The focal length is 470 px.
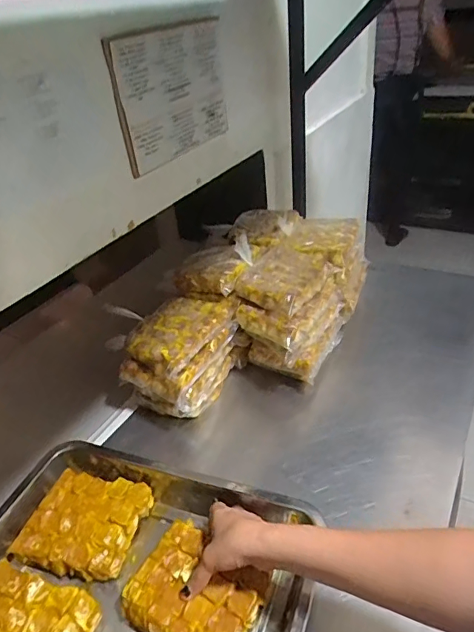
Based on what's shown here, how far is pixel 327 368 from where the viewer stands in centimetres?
83.6

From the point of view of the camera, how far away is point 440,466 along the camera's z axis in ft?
2.072

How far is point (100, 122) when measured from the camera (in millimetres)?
645

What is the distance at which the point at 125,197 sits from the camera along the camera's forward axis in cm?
71.2

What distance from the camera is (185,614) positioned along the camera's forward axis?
0.475m

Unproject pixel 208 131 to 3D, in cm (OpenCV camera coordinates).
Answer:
(-5.0, -32.7, 83.6)

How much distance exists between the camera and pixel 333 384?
79.2 centimetres

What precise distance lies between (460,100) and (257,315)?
6.743ft

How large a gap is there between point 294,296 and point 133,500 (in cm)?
36.3

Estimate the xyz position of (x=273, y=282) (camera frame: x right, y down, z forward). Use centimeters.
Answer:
(5.8, -5.2, 74.8)

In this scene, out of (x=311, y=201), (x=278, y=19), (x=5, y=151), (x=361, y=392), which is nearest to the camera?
(x=5, y=151)

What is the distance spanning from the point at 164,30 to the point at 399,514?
2.389ft

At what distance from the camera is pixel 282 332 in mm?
713

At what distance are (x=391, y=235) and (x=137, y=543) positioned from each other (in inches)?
99.98

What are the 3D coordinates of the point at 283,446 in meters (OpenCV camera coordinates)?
(0.070, 0.194, 0.703)

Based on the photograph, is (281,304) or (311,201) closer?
(281,304)

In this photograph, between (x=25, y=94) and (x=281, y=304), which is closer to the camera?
(x=25, y=94)

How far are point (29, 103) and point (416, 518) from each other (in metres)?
0.671

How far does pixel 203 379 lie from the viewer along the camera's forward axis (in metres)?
0.739

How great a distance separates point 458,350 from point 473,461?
40.10 inches

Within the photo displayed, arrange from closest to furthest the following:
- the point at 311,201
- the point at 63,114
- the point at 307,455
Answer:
the point at 63,114 < the point at 307,455 < the point at 311,201

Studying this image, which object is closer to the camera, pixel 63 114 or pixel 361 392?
pixel 63 114

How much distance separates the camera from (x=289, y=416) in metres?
0.758
